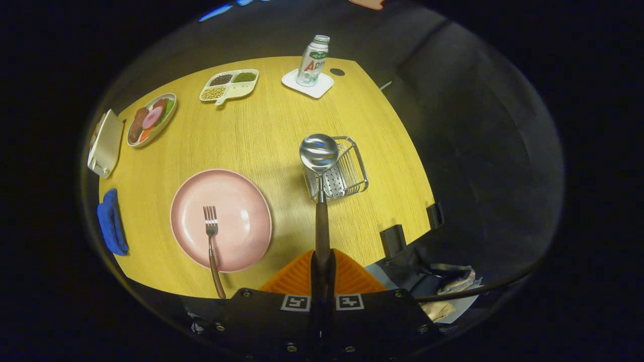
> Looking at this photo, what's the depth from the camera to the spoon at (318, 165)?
17.1 cm
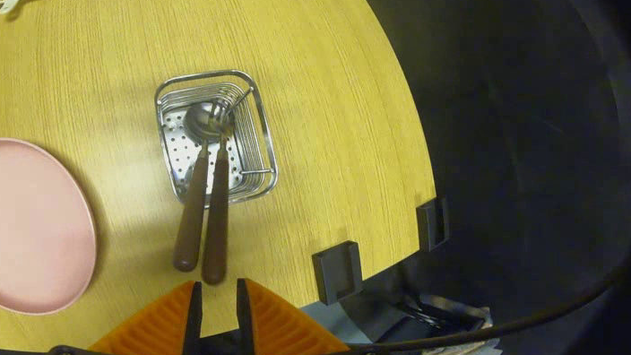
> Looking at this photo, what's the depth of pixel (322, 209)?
33.6 cm
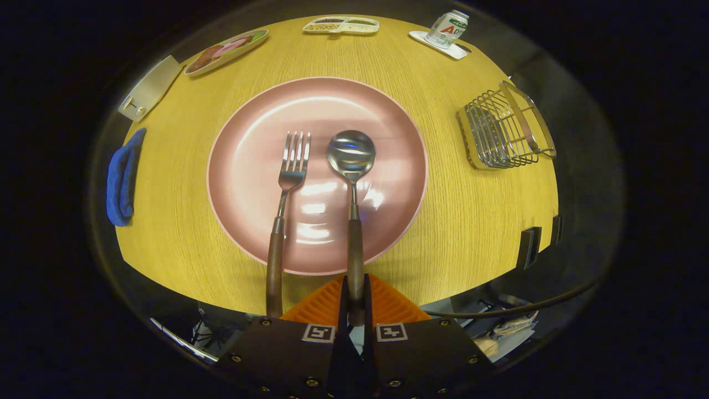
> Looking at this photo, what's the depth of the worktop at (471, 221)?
19.0 cm
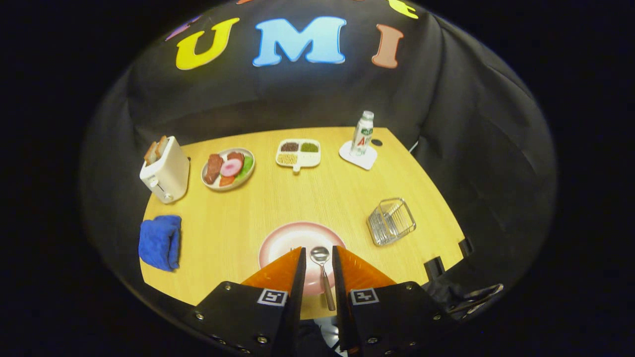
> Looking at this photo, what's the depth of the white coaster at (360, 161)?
58.1 cm
